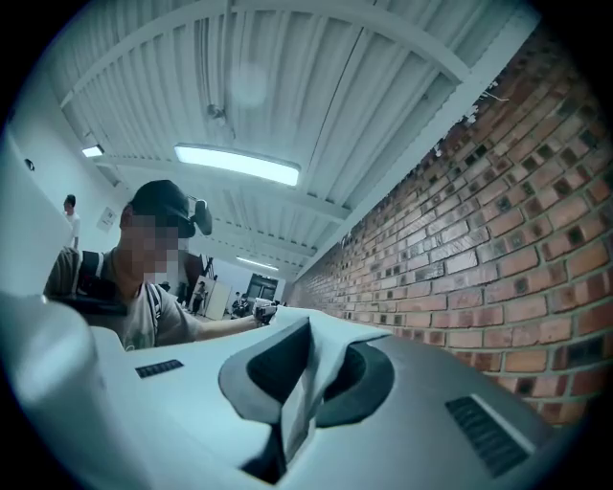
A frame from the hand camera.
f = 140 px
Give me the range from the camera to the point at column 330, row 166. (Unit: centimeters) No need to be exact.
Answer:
131 centimeters
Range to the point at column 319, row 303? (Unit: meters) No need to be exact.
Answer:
1.61 meters
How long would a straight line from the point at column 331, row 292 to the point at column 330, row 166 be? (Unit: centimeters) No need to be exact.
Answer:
124 centimeters
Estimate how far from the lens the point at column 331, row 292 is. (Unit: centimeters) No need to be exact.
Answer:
137 centimeters
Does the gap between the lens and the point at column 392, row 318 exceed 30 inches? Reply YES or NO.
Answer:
NO
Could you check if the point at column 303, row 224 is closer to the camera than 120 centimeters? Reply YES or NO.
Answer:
NO
